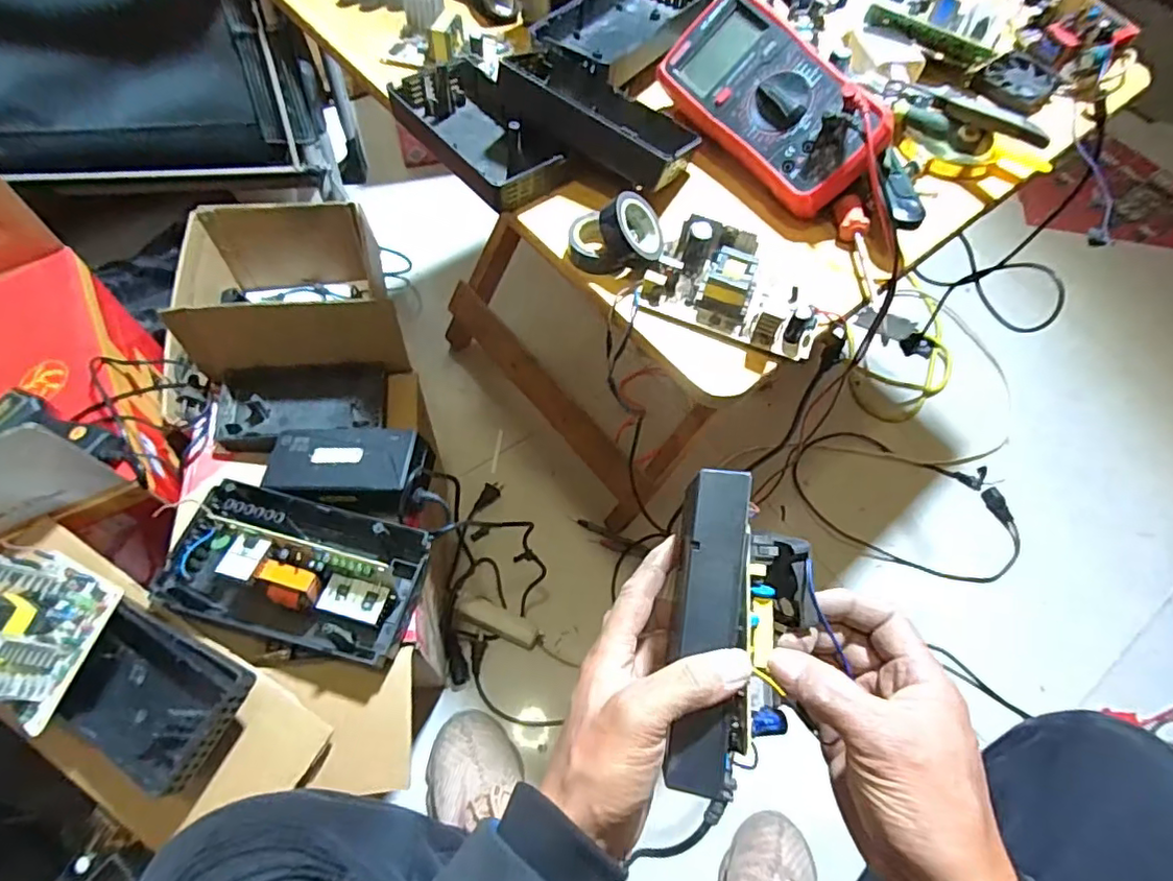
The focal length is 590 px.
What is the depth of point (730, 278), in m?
0.394
